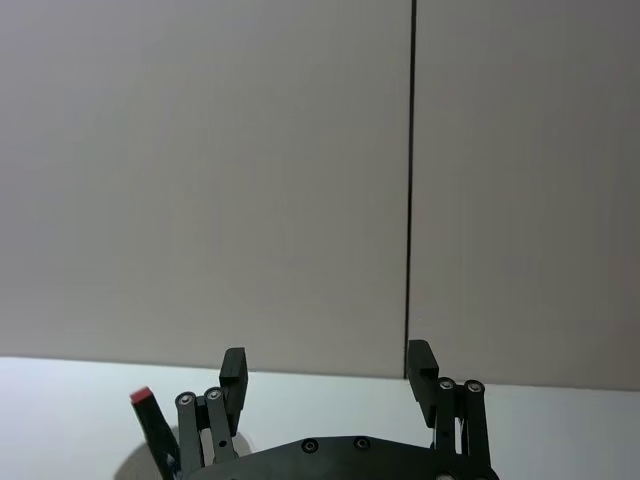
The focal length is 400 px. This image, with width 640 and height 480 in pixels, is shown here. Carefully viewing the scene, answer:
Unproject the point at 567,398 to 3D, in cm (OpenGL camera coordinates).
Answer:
(27.8, -17.6, -43.4)

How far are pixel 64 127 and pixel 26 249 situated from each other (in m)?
0.17

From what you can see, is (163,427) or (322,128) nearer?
(163,427)

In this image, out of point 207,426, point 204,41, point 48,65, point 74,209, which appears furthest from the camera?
point 74,209

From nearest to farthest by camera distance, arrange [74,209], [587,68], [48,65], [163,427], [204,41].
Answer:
[163,427]
[587,68]
[204,41]
[48,65]
[74,209]

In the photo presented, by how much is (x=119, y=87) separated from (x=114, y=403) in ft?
1.17

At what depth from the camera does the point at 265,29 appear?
35.8cm

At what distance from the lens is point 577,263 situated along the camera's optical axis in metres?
0.39

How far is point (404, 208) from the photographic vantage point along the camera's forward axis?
0.40 m

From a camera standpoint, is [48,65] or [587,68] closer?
[587,68]

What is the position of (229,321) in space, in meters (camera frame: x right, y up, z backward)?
(-0.108, -0.099, -0.481)

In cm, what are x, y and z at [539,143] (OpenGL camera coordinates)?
(20.2, 8.9, -35.7)

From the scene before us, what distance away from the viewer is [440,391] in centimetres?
14.2

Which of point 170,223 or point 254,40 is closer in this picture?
point 254,40

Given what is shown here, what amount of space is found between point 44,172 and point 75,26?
0.16 metres

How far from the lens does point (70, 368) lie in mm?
520

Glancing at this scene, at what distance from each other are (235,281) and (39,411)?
10.68 inches

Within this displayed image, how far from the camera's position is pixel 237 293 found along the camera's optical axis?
1.526ft

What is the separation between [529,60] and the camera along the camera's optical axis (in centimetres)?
33.4

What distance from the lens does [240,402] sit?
0.15m

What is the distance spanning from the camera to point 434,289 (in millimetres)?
426

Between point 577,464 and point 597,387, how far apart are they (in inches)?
4.51

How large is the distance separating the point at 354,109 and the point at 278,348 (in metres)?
0.29
